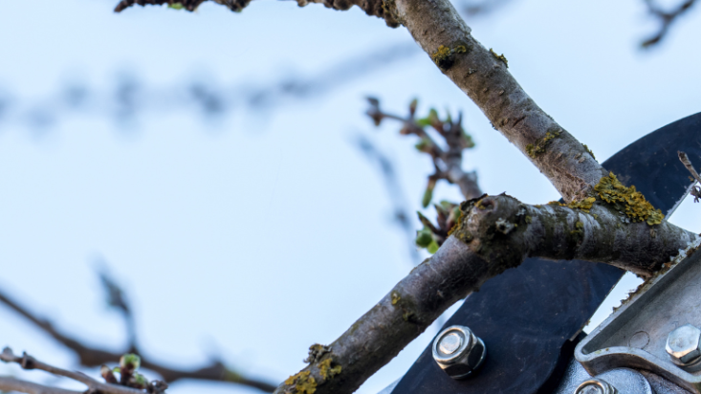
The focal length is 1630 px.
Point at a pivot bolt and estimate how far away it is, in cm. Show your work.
Position in the image: (459, 351)
Endpoints: (441, 332), (475, 370)
Size in pixels = sqrt((475 - 441)^2 + (370 - 332)^2) = 51 px
Physical size ≈ 1.4 cm
Depth = focal length * physical size / size in pixels = 1630 * 1.4 / 51 = 44.7 cm
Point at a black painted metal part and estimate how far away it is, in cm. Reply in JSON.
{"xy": [508, 369], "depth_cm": 43.5}
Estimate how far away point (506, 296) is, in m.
0.45
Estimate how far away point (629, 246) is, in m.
0.40
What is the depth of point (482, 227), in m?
0.35
